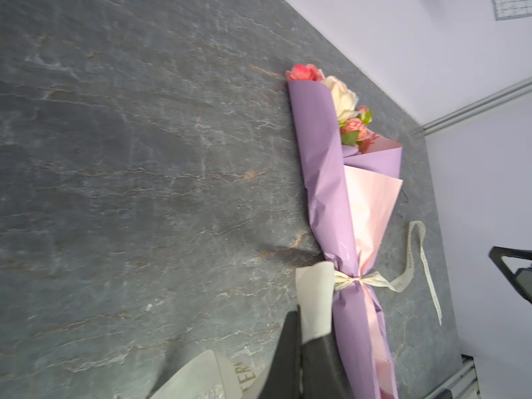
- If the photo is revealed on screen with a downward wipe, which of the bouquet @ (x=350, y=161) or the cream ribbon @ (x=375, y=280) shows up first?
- The bouquet.
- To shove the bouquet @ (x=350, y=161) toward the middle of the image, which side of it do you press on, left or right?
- Right.
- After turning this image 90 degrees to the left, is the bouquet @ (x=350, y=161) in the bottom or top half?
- Top.
